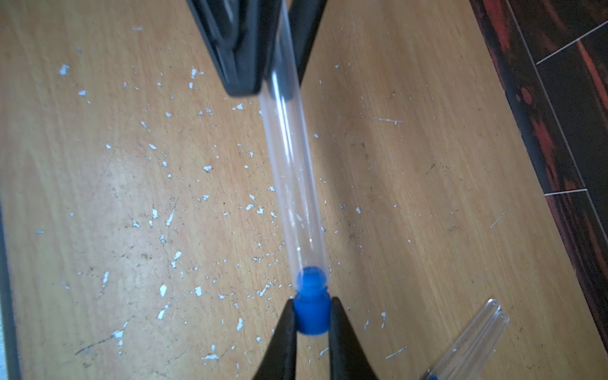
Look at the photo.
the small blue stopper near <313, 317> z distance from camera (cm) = 8
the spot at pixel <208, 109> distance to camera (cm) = 24
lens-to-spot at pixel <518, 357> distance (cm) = 30
